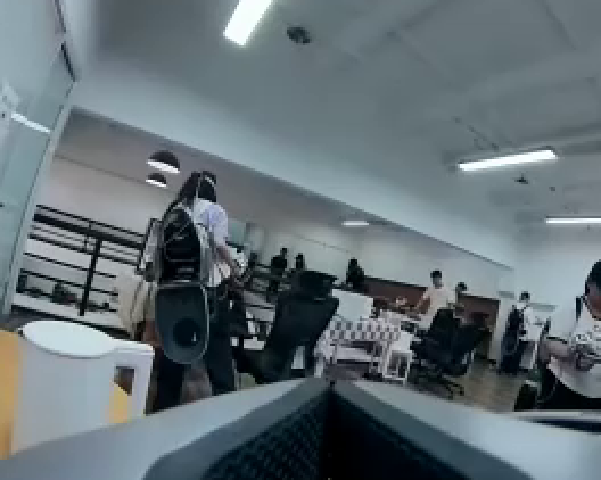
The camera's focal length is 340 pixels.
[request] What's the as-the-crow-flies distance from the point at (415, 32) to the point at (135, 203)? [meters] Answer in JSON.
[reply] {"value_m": 4.95}
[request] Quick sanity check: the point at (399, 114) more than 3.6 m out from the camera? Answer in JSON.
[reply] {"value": true}
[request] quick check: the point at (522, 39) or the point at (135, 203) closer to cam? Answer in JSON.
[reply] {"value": "point at (522, 39)"}
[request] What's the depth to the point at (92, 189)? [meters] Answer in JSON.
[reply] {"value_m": 5.23}
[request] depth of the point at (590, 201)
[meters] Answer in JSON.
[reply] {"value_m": 4.86}
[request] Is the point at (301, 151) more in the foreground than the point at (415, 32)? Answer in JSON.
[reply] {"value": false}
